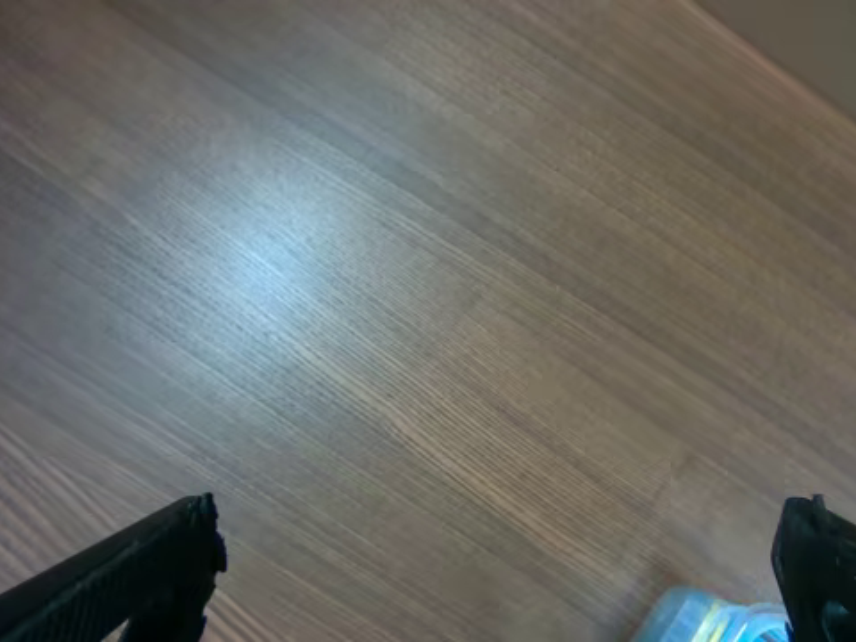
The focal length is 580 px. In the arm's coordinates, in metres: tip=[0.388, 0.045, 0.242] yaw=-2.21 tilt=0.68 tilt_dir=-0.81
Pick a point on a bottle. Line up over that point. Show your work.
Bottle: at (696, 616)
Where the gripper would land: (437, 470)
Gap right in the image ≈ 0.153 m
Gap up in the image ≈ -0.082 m
Image right, in the arm's axes = (cos(yaw), sin(yaw)) = (cos(-2.21), sin(-2.21)) = (-0.597, -0.803)
Image up, in the arm's axes = (-sin(yaw), cos(yaw)) = (0.803, -0.597)
Move = gap right × image right + gap up × image up = 0.153 × (-0.597, -0.803) + (-0.082) × (0.803, -0.597) = (-0.157, -0.074) m
Target = tip + move = (0.388, 0.045) + (-0.157, -0.074) = (0.231, -0.029) m
Length of the move = √((-0.157)² + (-0.074)²) = 0.174 m
Lined up already (within 0.02 m)? 0.174 ≥ 0.02, so no
